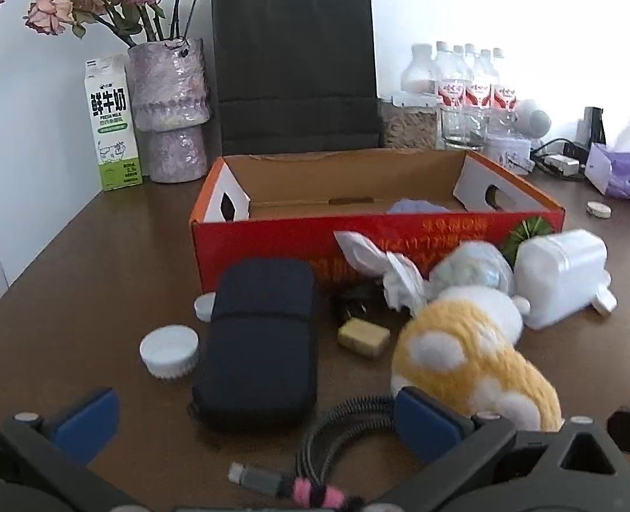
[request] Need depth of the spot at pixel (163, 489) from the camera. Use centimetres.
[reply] Approximately 19.0 cm.
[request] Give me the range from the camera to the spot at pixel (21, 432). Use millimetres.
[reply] Approximately 72 mm.
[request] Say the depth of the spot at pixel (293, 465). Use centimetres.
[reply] Approximately 20.9 cm.
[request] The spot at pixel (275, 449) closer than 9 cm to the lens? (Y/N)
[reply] N.
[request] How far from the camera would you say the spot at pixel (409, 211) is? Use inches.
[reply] Approximately 19.6 in.
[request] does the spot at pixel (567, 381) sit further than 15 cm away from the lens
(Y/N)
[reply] Y.
